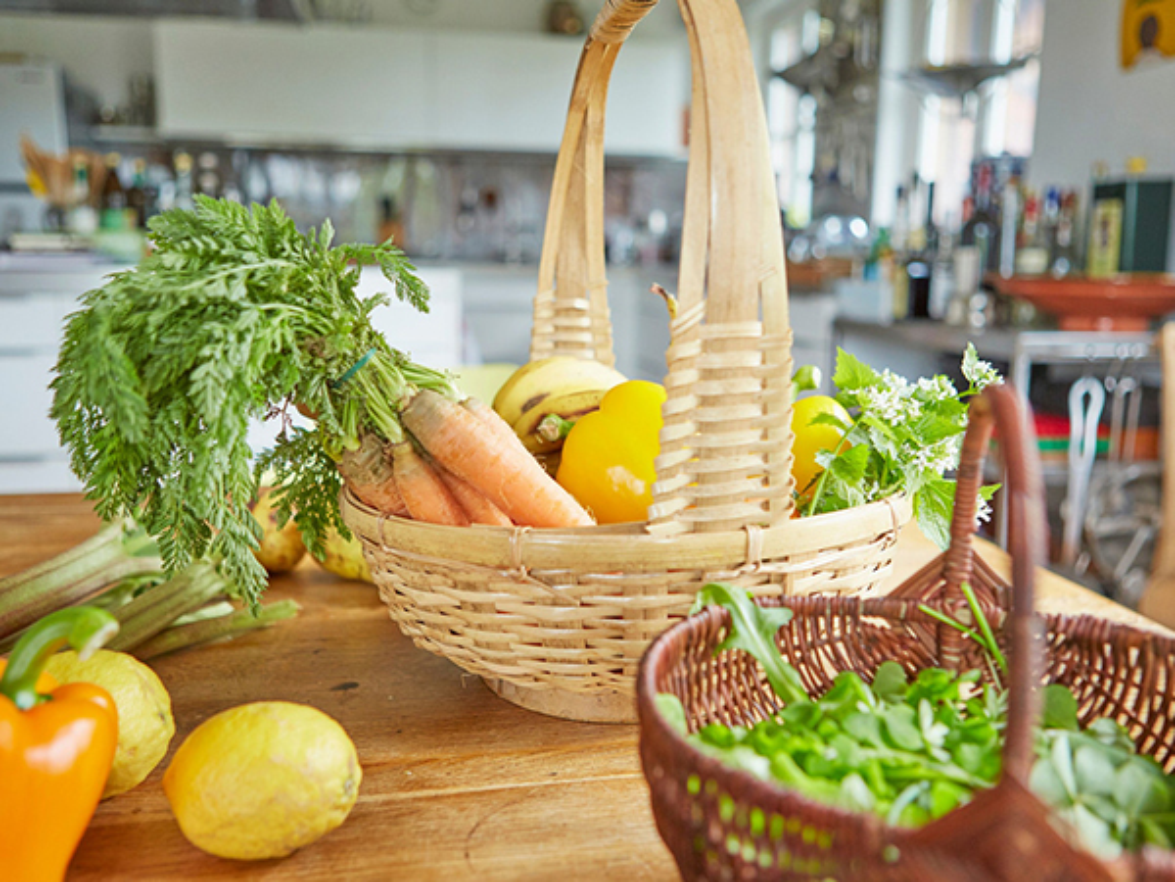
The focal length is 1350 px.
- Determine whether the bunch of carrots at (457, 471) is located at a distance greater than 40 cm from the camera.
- Yes.
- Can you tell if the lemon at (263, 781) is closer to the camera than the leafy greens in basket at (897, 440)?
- Yes.
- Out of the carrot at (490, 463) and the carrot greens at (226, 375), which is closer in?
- The carrot greens.
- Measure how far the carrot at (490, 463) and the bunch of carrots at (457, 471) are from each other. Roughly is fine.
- 2 cm.
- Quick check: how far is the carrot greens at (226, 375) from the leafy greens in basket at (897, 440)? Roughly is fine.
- 42 cm.
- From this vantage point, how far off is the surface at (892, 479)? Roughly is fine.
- 87 cm.
